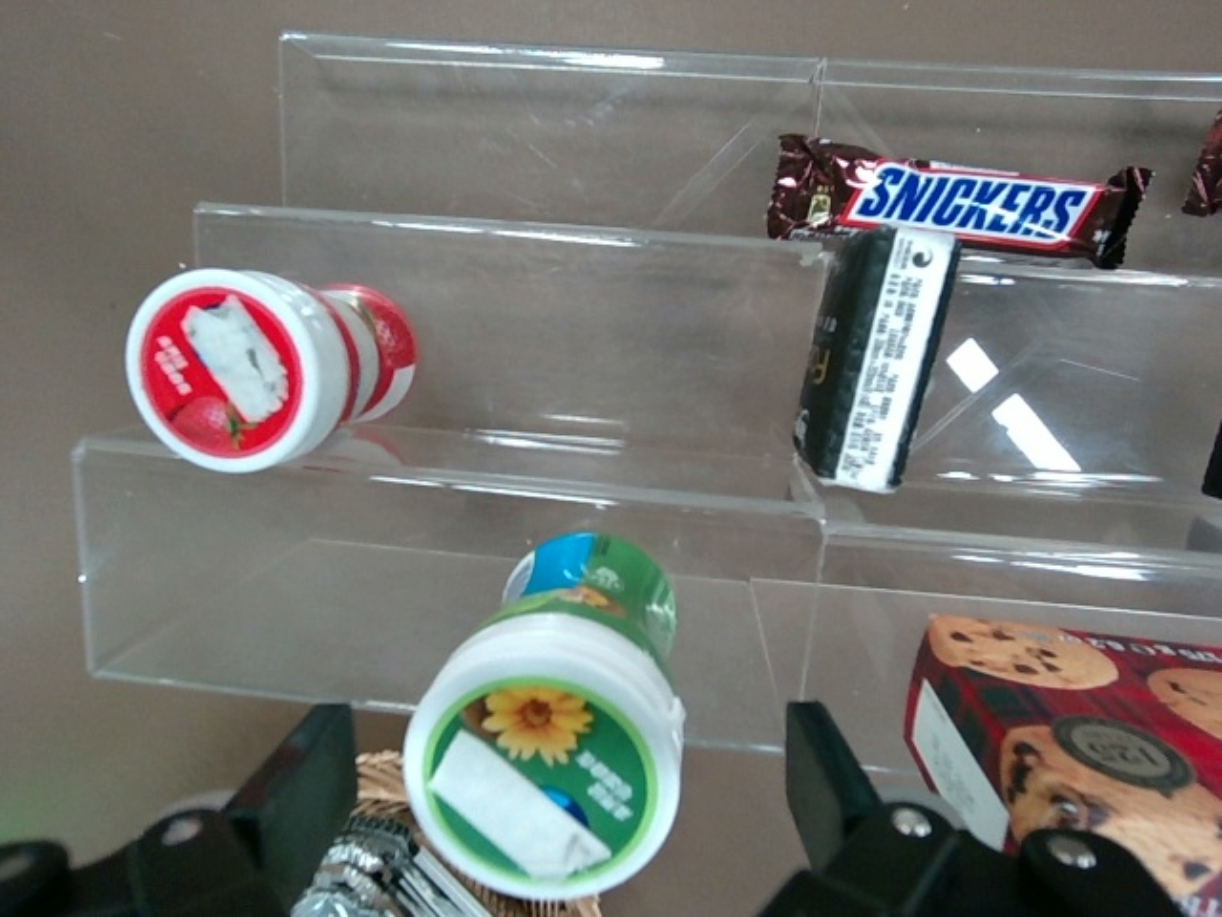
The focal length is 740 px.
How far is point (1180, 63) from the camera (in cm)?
31.2
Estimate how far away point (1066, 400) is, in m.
0.328
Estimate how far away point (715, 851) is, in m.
0.402
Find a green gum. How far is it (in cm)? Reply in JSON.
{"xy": [552, 774], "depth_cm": 13.9}
